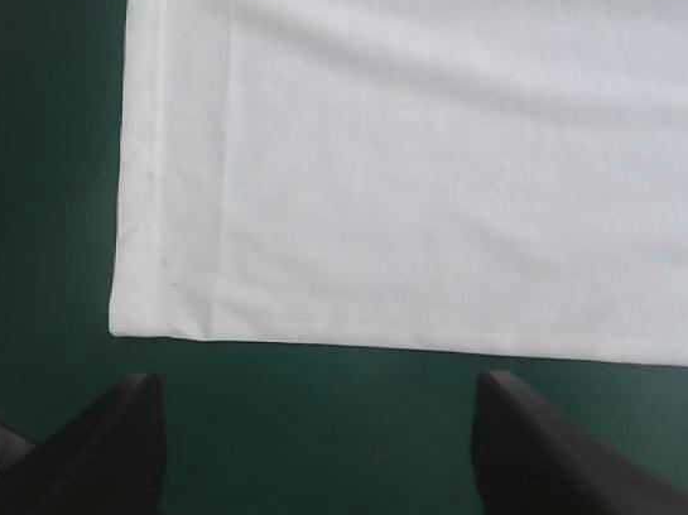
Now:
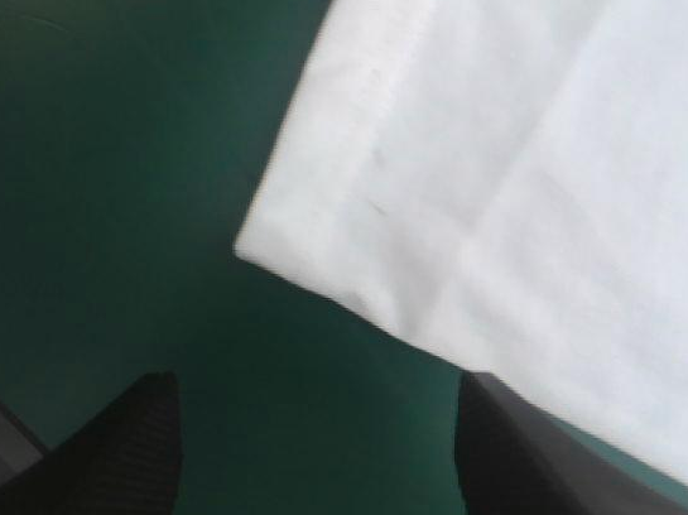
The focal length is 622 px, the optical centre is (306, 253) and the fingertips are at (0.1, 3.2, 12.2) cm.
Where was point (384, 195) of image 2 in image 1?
[174, 276]
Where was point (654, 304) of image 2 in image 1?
[309, 263]
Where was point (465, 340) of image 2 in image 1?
[234, 325]
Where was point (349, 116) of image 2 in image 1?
[142, 250]
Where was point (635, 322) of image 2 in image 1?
[306, 277]
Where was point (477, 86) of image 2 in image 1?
[190, 208]
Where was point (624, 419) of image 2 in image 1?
[322, 328]
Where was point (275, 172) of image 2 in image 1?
[116, 290]
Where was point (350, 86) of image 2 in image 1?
[138, 237]
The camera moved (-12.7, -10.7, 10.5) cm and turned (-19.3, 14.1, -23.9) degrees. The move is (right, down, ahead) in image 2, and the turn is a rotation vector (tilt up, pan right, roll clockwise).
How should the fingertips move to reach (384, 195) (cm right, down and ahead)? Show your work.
In image 1: (174, 276)
Lens distortion: small
Corrected for the turn = (174, 276) rotated by (19.3, -14.1, 23.9) degrees = (40, -43)
Parallax in x = 40 - 384 = -344 px
Pixels from centre = 40 - 306 = -266 px
Depth = (focal length · move right - pixels from centre · move ahead) / parallax = (622 · (-12.7) - (-266) · 10.5) / (-344) = (-7899.4 - (-2793)) / (-344) = -5106.4 / (-344) = 14.8 cm
Right of the camera = (x - centre x) · depth / focal length = (384 - 306) · 14.8 / 622 = 1.9 cm
Down from the camera = (y - centre y) · depth / focal length = (195 - 253) · 14.8 / 622 = -1.4 cm
From the fingertips = (right, down, depth) - fingertips = (1.9, -1.4, 14.8) - (0.1, 3.2, 12.2) = (1.8, -4.6, 2.6) cm
Between the fingers? no
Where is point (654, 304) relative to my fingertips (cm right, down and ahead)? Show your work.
In image 1: (309, 263)
Lens distortion: small
Corrected for the turn = (309, 263) rotated by (19.3, -14.1, 23.9) degrees = (194, 15)
Parallax in x = 194 - 654 = -460 px
Pixels from centre = 194 - 306 = -112 px
Depth = (focal length · move right - pixels from centre · move ahead) / parallax = (622 · (-12.7) - (-112) · 10.5) / (-460) = (-7899.4 - (-1176)) / (-460) = -6723.4 / (-460) = 14.6 cm
Right of the camera = (x - centre x) · depth / focal length = (654 - 306) · 14.6 / 622 = 8.2 cm
Down from the camera = (y - centre y) · depth / focal length = (304 - 253) · 14.6 / 622 = 1.2 cm
From the fingertips = (right, down, depth) - fingertips = (8.2, 1.2, 14.6) - (0.1, 3.2, 12.2) = (8.1, -2.0, 2.4) cm
Between the fingers? no
